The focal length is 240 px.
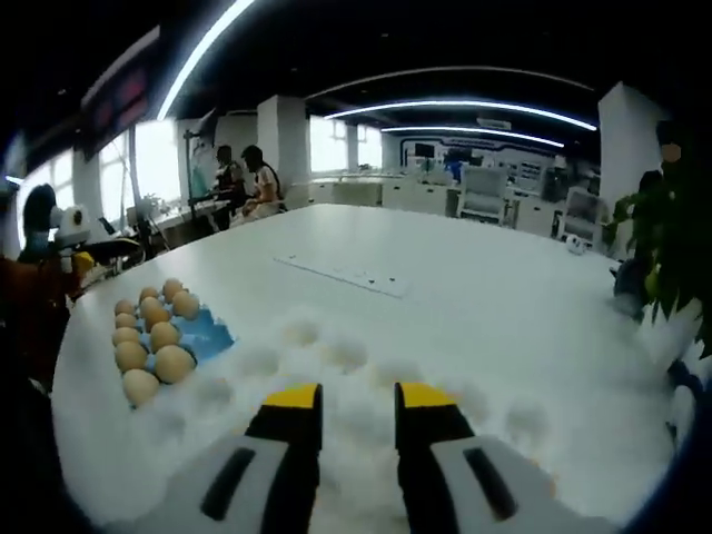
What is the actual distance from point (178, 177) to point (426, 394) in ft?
15.187

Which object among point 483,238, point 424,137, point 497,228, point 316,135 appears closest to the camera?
point 483,238

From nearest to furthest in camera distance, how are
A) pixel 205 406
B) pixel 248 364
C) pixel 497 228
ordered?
pixel 205 406
pixel 248 364
pixel 497 228

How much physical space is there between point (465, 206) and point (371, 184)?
1537mm

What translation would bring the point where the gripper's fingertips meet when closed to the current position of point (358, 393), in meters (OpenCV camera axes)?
(-0.012, 0.028, 0.021)

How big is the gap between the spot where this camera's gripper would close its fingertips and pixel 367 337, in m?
0.080

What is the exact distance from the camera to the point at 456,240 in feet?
1.808

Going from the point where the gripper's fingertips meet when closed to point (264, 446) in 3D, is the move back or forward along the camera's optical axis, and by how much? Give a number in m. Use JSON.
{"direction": "back", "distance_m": 0.072}

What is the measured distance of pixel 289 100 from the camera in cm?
330.9

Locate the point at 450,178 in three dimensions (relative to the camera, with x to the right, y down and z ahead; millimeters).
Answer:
(979, -1038, 2238)

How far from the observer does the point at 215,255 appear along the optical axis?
51.2 cm

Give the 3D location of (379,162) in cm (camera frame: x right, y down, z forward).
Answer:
(65.1, -353.3, 677.9)

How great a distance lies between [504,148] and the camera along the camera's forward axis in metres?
5.274

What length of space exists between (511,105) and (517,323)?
4922mm

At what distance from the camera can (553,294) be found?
30.1 cm

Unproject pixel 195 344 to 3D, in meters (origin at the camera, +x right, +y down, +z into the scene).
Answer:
(-0.165, 0.070, 0.186)

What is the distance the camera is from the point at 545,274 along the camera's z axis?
0.369 metres

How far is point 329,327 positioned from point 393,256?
27.2cm

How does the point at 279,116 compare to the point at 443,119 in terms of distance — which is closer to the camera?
the point at 279,116

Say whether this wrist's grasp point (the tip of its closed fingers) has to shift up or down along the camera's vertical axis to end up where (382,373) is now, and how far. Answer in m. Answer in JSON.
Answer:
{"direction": "down", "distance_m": 0.020}

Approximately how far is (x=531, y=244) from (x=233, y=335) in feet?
2.415

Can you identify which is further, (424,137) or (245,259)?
(424,137)

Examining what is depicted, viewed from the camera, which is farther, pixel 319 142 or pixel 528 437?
pixel 319 142

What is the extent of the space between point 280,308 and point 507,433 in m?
0.290

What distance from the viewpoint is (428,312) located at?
28.6 centimetres

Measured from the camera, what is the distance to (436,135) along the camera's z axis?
5925 millimetres

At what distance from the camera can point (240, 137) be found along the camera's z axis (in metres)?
3.724
